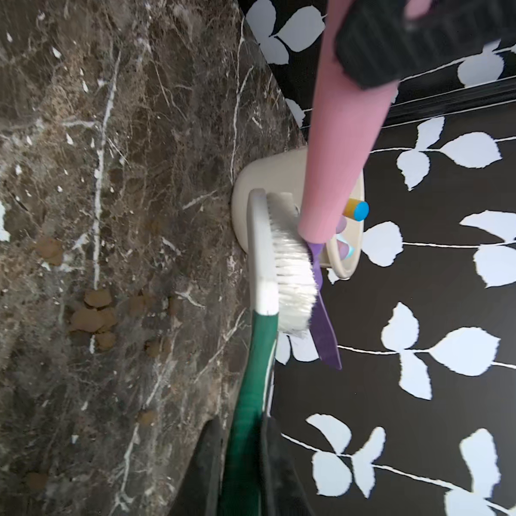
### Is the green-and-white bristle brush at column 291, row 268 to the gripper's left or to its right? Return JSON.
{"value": "right"}

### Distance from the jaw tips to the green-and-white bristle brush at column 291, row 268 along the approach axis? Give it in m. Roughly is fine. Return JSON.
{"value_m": 0.05}

